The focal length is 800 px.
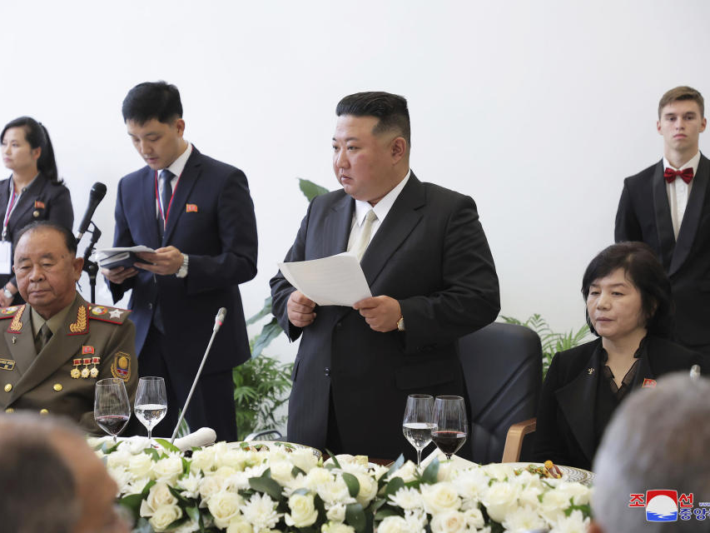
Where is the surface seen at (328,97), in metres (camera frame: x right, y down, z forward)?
(-0.16, -1.02, 4.83)

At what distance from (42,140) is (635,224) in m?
3.23

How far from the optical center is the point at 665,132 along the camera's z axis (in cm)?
386

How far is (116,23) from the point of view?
5167mm

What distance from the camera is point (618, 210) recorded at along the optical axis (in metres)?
4.04

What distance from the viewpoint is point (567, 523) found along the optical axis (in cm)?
115

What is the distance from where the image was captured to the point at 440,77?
455cm

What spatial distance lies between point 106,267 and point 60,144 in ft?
8.95

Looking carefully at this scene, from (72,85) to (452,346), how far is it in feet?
12.6

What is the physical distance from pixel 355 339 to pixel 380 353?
8cm

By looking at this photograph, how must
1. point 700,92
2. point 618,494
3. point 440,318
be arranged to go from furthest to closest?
1. point 700,92
2. point 440,318
3. point 618,494

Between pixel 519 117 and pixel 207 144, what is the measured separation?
6.42 feet

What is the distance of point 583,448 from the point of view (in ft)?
7.21

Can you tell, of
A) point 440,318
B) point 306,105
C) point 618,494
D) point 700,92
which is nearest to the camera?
point 618,494

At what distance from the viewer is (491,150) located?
4.46 m

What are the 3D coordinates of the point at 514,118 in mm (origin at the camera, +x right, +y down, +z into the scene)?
(881, -815, 4404)

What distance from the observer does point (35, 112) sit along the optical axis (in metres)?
5.32

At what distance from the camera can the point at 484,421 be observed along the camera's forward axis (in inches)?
99.7

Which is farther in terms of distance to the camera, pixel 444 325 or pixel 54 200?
pixel 54 200

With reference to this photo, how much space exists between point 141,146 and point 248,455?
6.76 ft

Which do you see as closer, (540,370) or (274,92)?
(540,370)

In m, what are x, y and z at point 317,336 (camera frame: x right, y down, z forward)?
(-0.11, 0.21, 2.40)

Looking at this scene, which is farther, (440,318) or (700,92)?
(700,92)
